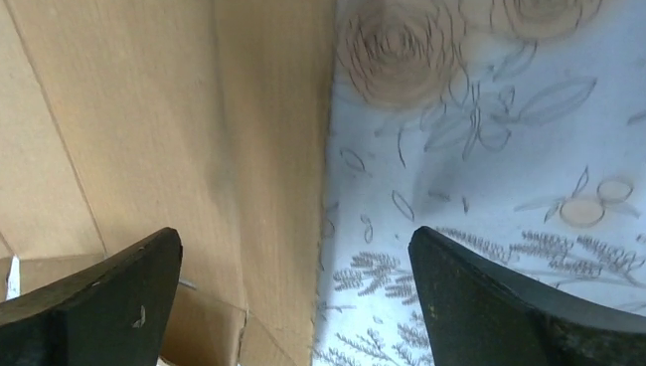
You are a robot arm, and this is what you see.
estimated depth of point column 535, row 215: 14 centimeters.
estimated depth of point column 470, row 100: 13 centimeters.
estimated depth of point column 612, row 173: 13 centimeters.
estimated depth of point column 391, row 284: 18 centimeters.
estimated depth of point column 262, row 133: 16 centimeters.
